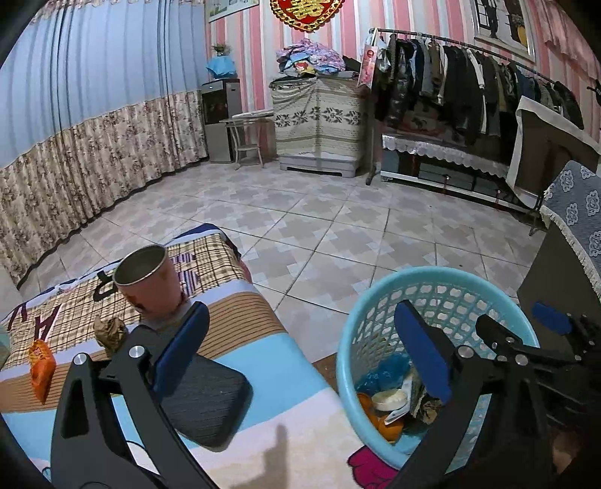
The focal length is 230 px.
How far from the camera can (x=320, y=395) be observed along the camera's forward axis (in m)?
0.167

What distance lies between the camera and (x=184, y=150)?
238.9 cm

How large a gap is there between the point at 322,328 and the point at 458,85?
1741 millimetres

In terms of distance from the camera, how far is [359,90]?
4.836 ft

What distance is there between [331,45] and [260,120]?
3.603 ft

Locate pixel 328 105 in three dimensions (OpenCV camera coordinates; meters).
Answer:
(0.224, -1.063, 1.624)

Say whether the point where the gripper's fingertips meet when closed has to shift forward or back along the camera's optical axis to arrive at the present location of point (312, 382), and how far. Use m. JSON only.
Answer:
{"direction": "forward", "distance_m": 0.048}

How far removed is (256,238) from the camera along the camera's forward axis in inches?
48.15

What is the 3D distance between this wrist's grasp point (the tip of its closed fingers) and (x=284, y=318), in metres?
0.712

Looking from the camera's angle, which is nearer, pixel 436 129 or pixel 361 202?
pixel 361 202

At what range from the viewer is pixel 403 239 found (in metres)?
1.164

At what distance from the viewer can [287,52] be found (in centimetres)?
154.5

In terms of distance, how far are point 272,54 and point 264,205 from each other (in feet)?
5.890

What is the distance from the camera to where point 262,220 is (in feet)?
4.480

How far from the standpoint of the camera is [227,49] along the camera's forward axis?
77.85 inches

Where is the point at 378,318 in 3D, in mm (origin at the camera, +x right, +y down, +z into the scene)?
(97, 98, 267)

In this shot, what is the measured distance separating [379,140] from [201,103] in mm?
2143

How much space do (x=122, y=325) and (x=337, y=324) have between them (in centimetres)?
68.9

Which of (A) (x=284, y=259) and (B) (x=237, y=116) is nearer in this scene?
(A) (x=284, y=259)

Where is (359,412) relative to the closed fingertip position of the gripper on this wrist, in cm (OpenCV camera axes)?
(4.4, 9.3, 0.2)

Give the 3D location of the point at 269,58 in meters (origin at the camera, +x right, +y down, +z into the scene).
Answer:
(-0.335, -1.963, 1.949)

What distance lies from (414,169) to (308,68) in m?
1.198

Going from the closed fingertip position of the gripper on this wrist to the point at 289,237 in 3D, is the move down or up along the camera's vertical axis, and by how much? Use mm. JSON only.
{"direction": "up", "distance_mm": 47}

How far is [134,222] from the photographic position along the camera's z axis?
57.76 inches

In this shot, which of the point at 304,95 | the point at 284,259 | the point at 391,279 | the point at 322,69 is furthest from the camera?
the point at 304,95

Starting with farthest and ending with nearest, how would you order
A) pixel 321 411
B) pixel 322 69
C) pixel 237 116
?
pixel 237 116 > pixel 322 69 > pixel 321 411
